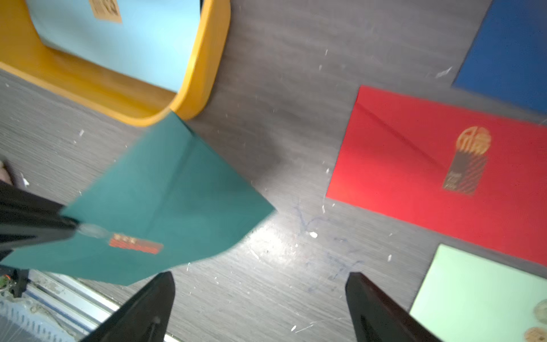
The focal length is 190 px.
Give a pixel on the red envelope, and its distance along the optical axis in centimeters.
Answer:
[428,177], 18.5 centimeters

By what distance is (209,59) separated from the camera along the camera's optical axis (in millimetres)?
172

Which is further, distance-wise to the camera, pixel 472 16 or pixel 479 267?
pixel 479 267

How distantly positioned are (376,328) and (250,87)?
205 millimetres

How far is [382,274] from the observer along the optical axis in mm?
205

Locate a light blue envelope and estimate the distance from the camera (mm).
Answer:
(133, 44), 193 mm

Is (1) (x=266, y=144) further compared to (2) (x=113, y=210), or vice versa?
(1) (x=266, y=144)

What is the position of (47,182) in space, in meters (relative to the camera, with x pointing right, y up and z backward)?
(-0.326, -0.015, -0.285)

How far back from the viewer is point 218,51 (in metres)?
0.19

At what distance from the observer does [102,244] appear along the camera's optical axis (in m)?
0.14

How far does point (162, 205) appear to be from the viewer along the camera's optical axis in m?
0.12

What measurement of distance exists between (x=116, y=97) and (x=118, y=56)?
0.05 metres

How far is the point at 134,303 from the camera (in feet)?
0.23

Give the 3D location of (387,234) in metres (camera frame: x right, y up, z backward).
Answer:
(0.127, -0.061, -0.199)

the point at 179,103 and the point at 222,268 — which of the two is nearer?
the point at 179,103

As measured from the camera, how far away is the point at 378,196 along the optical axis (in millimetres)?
196

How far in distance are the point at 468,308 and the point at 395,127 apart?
0.18 metres

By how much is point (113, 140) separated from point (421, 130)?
1.168 feet

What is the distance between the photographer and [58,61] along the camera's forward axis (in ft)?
0.79
